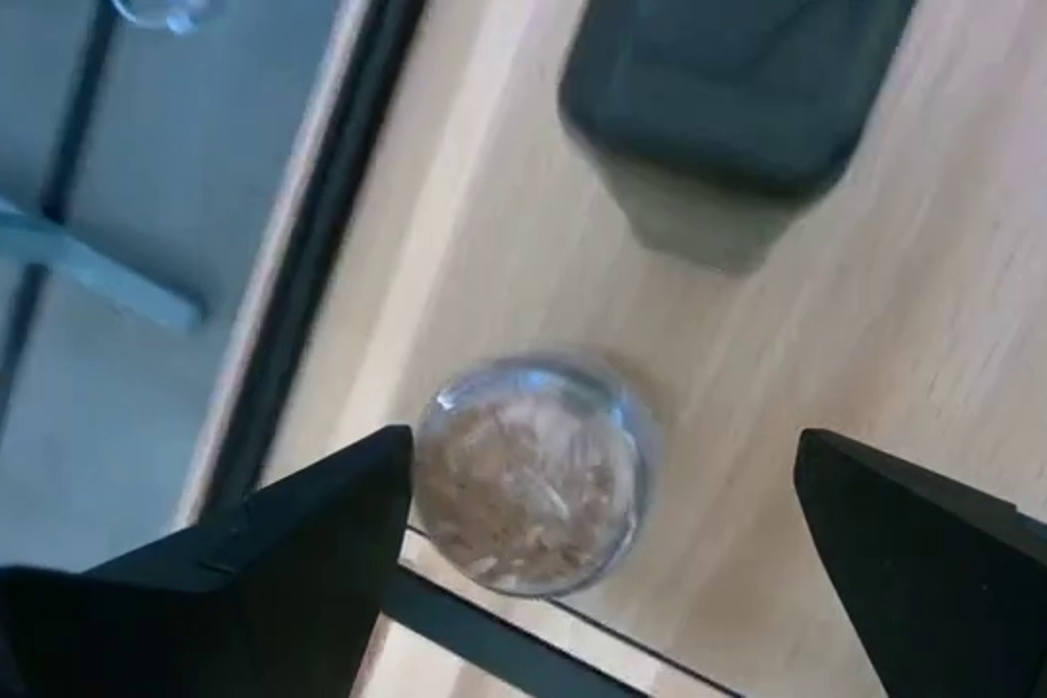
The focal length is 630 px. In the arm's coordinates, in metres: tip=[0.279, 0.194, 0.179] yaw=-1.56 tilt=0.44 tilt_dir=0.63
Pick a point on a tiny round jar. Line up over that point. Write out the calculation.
Tiny round jar: at (538, 472)
Where the gripper would land: (602, 464)
Error right in the picture ≈ -0.008 m
Error up in the picture ≈ 0.000 m
Picture right, in the arm's axes = (cos(yaw), sin(yaw)) = (cos(-1.56), sin(-1.56)) = (0.011, -1.000)
Picture up, in the arm's axes = (-sin(yaw), cos(yaw)) = (1.000, 0.011)
Move = error right * picture right + error up * picture up = -0.008 * (0.011, -1.000) + 0.000 * (1.000, 0.011) = (0.000, 0.008) m
Goal = tip + move = (0.279, 0.194) + (0.000, 0.008) = (0.279, 0.202) m
Length of the move = sqrt(0.000^2 + 0.008^2) = 0.008 m
Lined up before the move (within 0.02 m)? 0.008 < 0.02, so yes
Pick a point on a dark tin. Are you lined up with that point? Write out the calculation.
Dark tin: at (733, 97)
Where the gripper would land: (602, 464)
Error right in the picture ≈ 0.021 m
Error up in the picture ≈ 0.045 m
Picture right, in the arm's axes = (cos(yaw), sin(yaw)) = (cos(-1.56), sin(-1.56)) = (0.011, -1.000)
Picture up, in the arm's axes = (-sin(yaw), cos(yaw)) = (1.000, 0.011)
Move = error right * picture right + error up * picture up = 0.021 * (0.011, -1.000) + 0.045 * (1.000, 0.011) = (0.045, -0.021) m
Goal = tip + move = (0.279, 0.194) + (0.045, -0.021) = (0.324, 0.173) m
Length of the move = sqrt(0.045^2 + (-0.021)^2) = 0.050 m
Lined up (within 0.02 m)? 0.050 >= 0.02, so no
